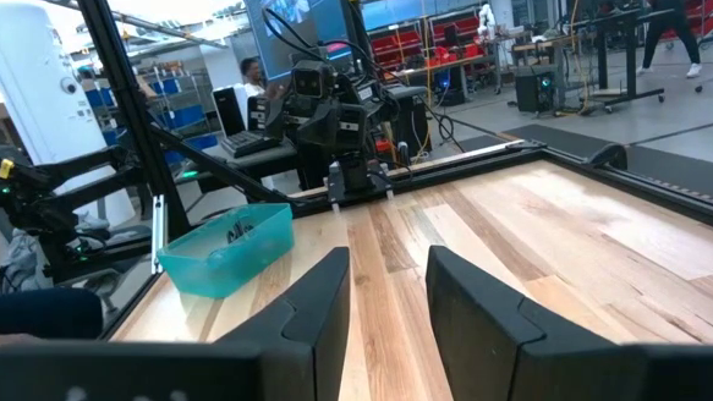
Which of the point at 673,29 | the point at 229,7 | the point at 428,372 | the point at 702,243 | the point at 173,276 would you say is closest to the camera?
the point at 428,372

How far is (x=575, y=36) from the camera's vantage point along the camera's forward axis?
12.460ft

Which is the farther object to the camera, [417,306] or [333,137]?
[333,137]

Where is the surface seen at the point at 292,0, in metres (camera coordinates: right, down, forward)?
(-0.177, -0.555, 1.076)

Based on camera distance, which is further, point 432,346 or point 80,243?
point 80,243

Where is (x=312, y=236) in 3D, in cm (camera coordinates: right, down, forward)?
(-7.5, 6.1, 66.4)

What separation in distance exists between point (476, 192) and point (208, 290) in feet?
1.51

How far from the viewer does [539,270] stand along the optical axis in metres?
0.43

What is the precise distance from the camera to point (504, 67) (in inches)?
179.00

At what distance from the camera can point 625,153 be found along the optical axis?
2.128 ft

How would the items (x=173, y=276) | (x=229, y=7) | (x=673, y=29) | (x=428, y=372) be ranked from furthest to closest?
(x=229, y=7) → (x=673, y=29) → (x=173, y=276) → (x=428, y=372)

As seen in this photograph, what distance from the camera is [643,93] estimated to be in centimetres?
382.6

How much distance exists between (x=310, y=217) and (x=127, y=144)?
0.41 m

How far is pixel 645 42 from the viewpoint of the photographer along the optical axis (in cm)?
372.4

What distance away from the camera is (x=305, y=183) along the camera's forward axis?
1.14 metres

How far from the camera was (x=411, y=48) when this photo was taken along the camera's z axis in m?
4.38

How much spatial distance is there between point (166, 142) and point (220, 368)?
0.76 meters

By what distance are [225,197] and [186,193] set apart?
9.1cm

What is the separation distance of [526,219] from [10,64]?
12.829 ft

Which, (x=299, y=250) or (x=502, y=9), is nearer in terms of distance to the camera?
(x=299, y=250)

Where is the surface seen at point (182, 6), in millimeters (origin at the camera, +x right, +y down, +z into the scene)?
(-1864, -2079, 4124)

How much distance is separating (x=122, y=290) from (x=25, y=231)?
11.00 inches

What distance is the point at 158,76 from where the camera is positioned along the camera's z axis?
416.2 cm
